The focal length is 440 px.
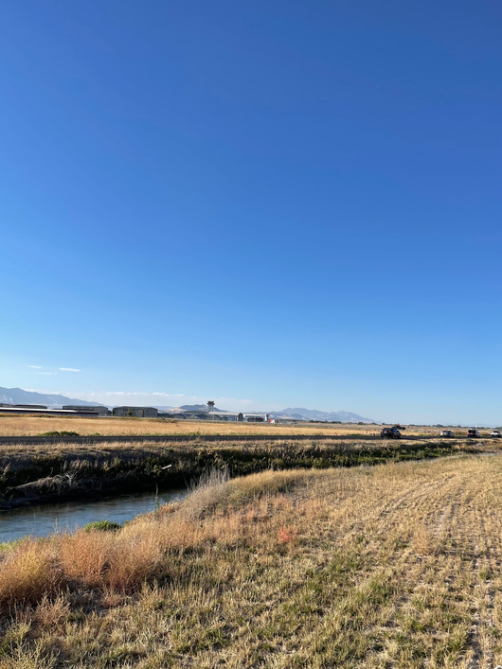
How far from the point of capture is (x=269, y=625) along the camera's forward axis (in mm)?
6598

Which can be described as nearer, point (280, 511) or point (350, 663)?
point (350, 663)

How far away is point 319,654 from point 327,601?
1.95 m

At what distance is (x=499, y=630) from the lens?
6543mm

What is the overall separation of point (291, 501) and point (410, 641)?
1131 cm

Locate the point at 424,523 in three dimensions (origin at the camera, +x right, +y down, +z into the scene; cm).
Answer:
(534, 587, 1343)

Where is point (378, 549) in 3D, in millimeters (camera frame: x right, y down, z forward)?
(3100, 5273, 10630)

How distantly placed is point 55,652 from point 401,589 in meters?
5.95

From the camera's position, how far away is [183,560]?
9.48 meters

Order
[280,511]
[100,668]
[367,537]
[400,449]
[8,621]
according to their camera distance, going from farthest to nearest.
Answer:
1. [400,449]
2. [280,511]
3. [367,537]
4. [8,621]
5. [100,668]

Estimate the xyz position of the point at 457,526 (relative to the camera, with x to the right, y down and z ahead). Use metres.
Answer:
(6.25, 5.85, 13.20)

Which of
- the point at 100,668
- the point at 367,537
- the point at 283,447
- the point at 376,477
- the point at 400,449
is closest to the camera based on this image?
the point at 100,668

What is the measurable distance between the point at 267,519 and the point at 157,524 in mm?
3621

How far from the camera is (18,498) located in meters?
22.0

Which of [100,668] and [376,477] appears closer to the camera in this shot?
[100,668]

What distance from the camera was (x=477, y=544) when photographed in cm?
1133

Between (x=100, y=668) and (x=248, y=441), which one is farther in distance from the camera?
(x=248, y=441)

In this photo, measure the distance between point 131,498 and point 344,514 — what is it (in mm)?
14084

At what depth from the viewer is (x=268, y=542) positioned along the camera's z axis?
36.4ft

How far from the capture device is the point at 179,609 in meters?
7.13

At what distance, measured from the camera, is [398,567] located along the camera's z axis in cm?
934

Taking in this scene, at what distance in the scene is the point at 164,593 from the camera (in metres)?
7.80

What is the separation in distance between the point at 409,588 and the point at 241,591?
3213 millimetres
